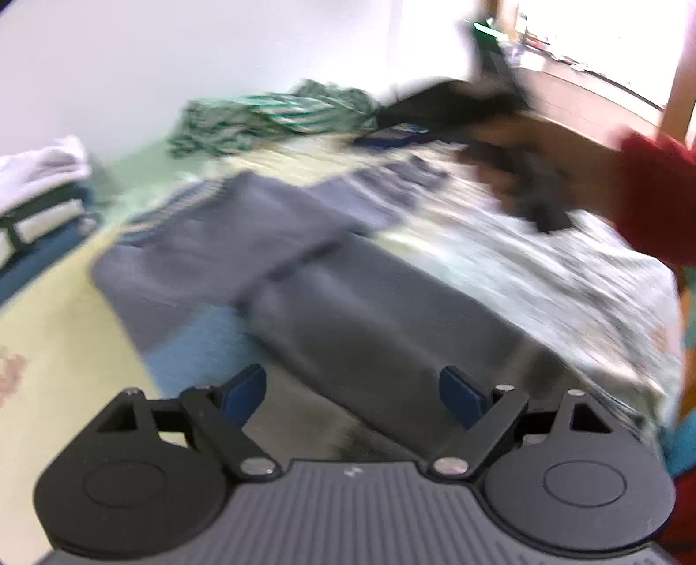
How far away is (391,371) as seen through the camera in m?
0.19

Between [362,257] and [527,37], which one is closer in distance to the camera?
[362,257]

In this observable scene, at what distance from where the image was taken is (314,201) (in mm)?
305

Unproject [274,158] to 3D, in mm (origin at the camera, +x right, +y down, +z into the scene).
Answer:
(-106, -180, 444)

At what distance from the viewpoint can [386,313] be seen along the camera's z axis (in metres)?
0.22

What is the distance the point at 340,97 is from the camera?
1.789 feet

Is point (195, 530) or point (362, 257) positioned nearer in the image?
point (195, 530)

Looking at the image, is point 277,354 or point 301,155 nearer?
point 277,354

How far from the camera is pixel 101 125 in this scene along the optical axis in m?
0.40

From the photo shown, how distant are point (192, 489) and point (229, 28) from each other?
711 millimetres

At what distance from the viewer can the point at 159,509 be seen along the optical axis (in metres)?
0.04

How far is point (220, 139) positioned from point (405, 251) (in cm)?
33.6

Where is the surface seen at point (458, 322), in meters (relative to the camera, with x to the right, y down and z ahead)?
(0.075, 0.027, 0.213)

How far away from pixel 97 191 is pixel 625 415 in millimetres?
700

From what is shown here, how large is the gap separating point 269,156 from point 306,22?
0.43m

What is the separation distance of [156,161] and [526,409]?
23.19 inches

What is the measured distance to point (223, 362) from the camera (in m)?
0.18

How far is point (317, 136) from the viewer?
500 millimetres

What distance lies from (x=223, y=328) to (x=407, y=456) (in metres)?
0.14

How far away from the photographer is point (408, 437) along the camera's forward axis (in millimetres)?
163

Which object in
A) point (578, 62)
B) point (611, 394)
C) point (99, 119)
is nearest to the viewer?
point (611, 394)

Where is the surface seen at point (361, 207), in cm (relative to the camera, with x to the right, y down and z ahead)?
(1.4, -8.0, 34.5)

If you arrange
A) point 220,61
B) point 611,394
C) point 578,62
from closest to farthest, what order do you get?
1. point 611,394
2. point 220,61
3. point 578,62
